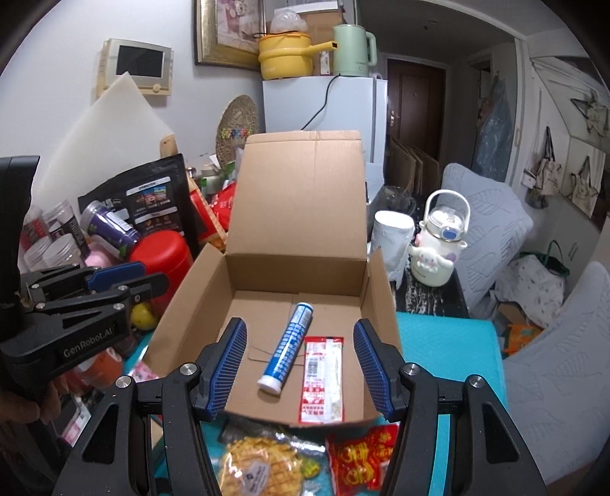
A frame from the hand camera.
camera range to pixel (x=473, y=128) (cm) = 191
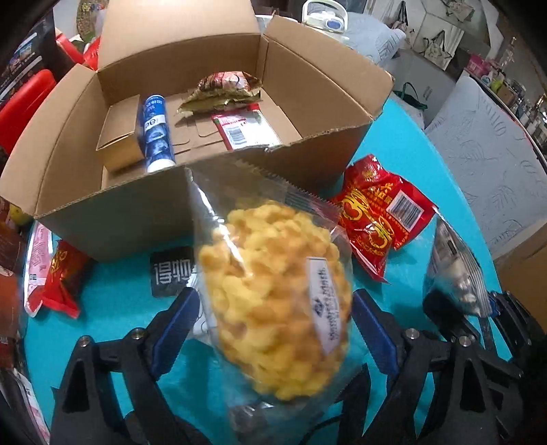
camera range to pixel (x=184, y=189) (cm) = 10
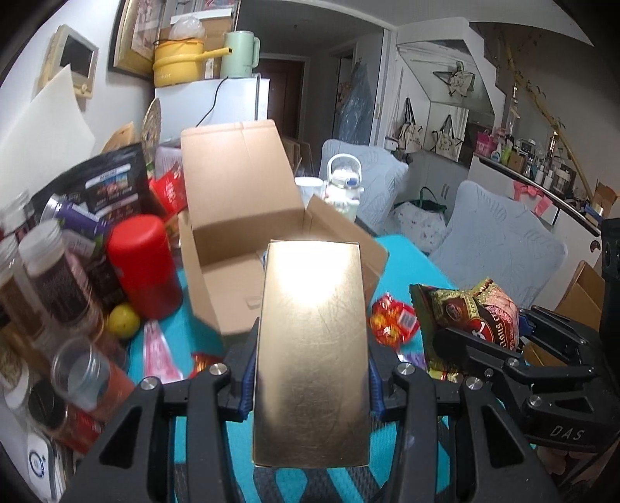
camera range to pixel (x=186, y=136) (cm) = 42
